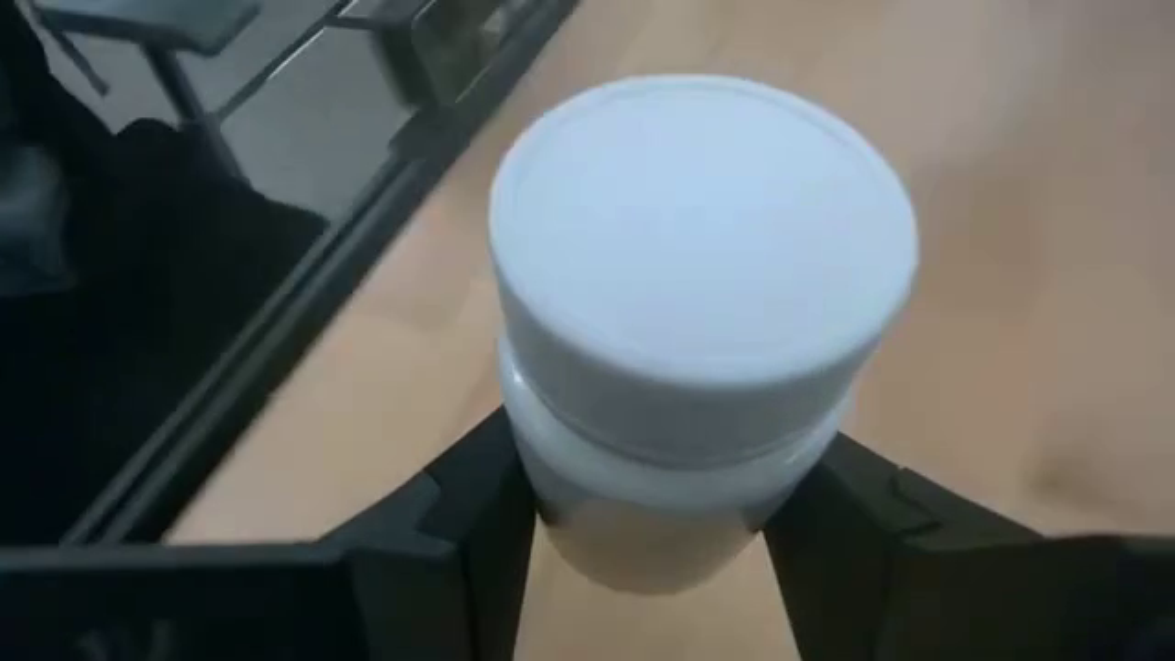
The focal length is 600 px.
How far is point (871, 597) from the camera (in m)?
0.065
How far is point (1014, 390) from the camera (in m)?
0.175
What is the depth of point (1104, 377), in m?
0.173
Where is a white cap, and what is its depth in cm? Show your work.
Pixel: (704, 232)
Edges: (498, 270), (915, 270)
Size in the image = 915 − 498 = 417 px
True size ≈ 3.4 cm
Distance from the camera = focal length × true size / size in the image = 600 × 3.4 / 417 = 4.9 cm
